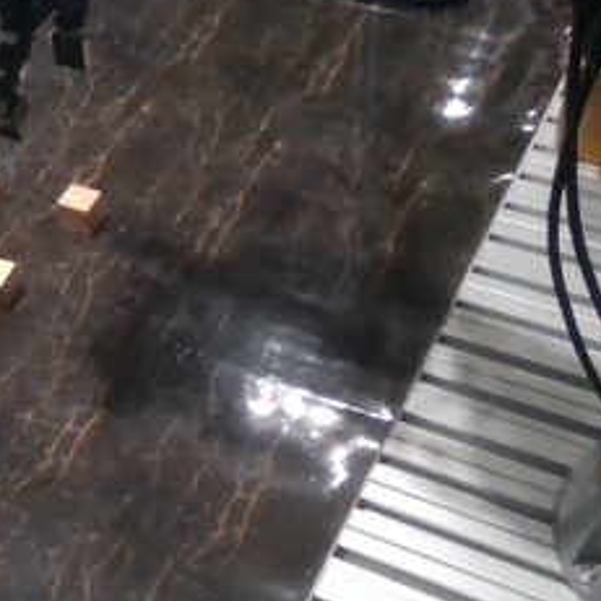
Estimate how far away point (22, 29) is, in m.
0.760
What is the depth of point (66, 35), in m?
0.848
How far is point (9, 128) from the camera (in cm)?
80.2
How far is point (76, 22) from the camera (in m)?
0.836
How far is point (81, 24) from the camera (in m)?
0.838
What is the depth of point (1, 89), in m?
0.770
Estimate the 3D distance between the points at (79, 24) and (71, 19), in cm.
0.7
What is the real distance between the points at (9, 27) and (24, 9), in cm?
1.5
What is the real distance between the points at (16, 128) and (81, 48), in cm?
8.9
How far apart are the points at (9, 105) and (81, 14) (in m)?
0.095
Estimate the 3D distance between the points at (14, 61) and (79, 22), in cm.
8.7
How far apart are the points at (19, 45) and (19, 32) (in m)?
0.008
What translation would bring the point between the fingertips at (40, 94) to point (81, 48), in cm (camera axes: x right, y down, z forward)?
2.8, -3.5, 1.0
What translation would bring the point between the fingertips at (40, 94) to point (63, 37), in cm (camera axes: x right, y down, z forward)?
1.5, -4.3, 1.1
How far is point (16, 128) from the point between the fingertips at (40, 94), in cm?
4.8
